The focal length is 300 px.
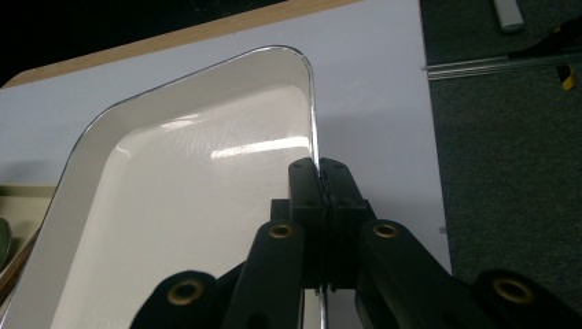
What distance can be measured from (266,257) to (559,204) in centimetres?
94.4

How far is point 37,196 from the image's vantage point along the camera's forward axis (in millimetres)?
268

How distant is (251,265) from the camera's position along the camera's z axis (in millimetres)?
60

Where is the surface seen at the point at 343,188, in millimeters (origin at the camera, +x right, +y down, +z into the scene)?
(16, 7, 86)

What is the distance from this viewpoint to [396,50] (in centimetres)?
23.6

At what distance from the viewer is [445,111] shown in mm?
1003

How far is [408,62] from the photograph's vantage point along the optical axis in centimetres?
22.3

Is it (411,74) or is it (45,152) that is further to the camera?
(45,152)

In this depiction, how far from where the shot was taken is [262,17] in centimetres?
40.1

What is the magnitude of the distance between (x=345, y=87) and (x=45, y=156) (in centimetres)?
32.2

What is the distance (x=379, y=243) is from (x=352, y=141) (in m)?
0.133

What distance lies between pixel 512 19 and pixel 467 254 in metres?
0.966

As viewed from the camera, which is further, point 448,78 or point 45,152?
point 448,78

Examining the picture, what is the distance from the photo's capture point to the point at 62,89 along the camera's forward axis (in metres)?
0.427

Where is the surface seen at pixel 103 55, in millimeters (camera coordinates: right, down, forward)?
(-328, -194, 521)

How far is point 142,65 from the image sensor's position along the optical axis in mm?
387

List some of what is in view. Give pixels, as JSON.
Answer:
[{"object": "white dish", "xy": [206, 199]}]

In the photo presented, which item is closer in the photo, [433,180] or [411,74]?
[433,180]
